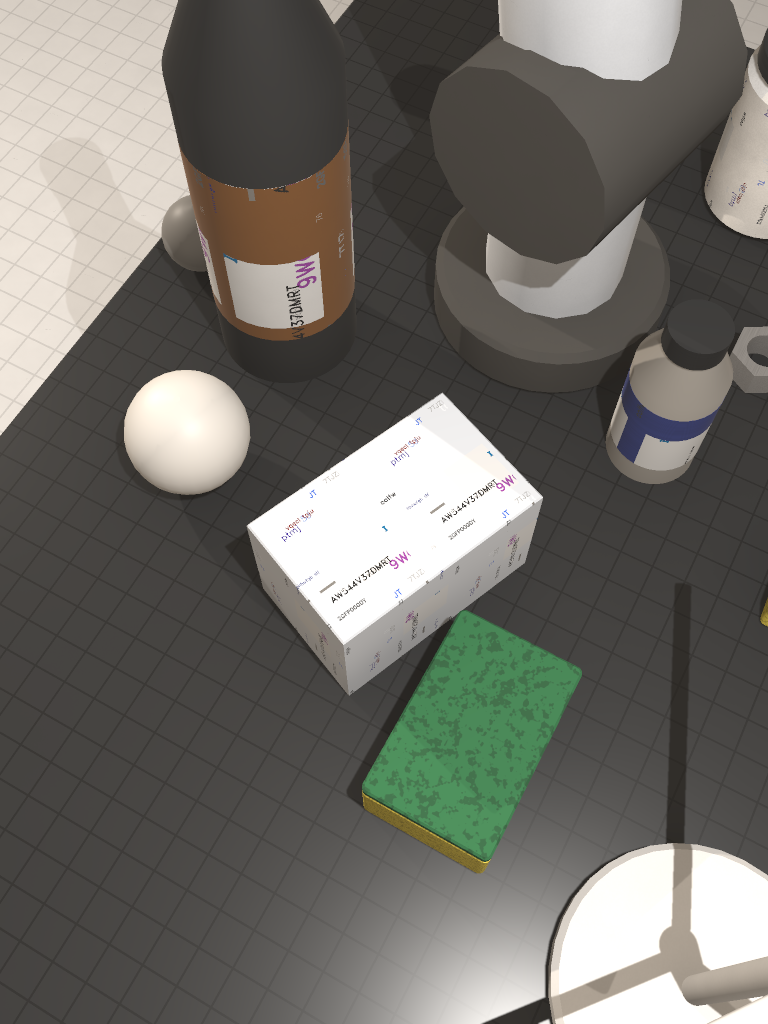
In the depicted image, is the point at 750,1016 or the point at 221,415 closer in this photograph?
the point at 750,1016

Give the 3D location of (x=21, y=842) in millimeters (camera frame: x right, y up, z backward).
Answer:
(-163, -149, -487)

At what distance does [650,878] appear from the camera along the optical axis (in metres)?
0.466

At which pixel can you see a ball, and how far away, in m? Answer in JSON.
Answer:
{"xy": [186, 432], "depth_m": 0.515}

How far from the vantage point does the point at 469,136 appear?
0.479 meters

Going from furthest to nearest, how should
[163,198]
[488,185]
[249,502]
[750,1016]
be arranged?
[163,198]
[249,502]
[488,185]
[750,1016]

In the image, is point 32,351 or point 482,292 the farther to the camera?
point 32,351

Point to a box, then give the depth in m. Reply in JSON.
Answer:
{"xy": [395, 540], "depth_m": 0.472}

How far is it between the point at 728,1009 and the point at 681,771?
10.2cm

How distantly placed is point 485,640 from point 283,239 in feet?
0.669

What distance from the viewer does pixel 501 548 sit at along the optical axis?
1.638 feet

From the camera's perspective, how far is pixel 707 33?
460 millimetres

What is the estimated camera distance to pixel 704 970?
44.9 centimetres

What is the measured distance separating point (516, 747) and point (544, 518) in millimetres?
138

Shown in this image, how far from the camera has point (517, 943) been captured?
0.467 meters

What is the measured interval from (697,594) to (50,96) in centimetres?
151.3

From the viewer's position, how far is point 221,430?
52.2 centimetres

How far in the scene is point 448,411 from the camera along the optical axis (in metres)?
0.501

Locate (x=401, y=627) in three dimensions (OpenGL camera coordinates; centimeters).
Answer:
(0.8, -5.2, -48.8)
